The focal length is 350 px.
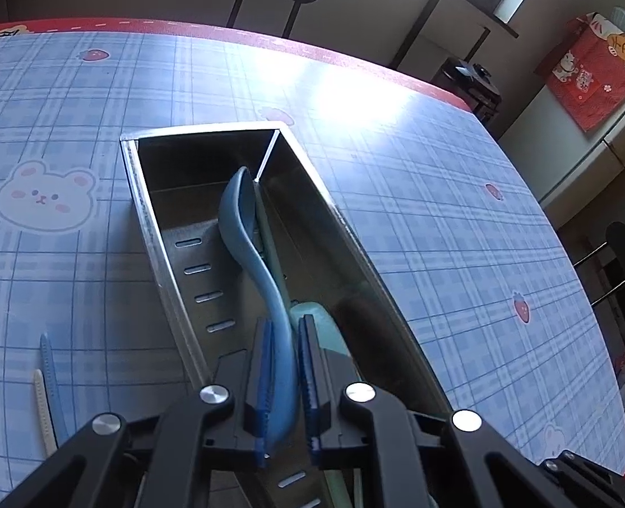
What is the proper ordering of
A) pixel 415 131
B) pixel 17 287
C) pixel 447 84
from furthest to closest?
1. pixel 447 84
2. pixel 415 131
3. pixel 17 287

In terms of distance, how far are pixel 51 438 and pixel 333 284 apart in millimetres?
152

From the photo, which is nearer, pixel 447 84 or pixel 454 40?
pixel 447 84

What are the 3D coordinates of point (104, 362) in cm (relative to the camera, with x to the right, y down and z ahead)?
(-8.9, 4.8, 12.5)

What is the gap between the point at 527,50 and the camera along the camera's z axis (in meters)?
1.251

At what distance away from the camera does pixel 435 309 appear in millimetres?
223

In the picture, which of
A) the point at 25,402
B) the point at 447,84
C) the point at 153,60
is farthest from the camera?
the point at 447,84

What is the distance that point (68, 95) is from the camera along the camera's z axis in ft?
0.627

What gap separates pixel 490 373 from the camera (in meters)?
0.214

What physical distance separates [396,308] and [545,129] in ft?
5.776

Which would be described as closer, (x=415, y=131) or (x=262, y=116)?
(x=262, y=116)

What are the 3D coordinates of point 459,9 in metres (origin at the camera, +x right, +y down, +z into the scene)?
(0.622, -0.971, 1.041)

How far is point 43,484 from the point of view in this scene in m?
0.040

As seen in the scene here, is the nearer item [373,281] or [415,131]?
[373,281]

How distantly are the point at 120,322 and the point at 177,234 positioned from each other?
57mm

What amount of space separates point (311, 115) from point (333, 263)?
0.563 feet

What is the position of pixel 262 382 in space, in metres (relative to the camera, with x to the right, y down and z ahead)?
(-0.012, 0.033, 0.085)

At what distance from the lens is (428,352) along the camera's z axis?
0.661 ft

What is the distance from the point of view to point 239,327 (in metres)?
0.161

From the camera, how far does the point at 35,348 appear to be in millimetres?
111

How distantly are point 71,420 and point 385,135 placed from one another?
1.099 feet

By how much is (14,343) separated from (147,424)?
0.319 ft

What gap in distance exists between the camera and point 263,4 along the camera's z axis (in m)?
0.856
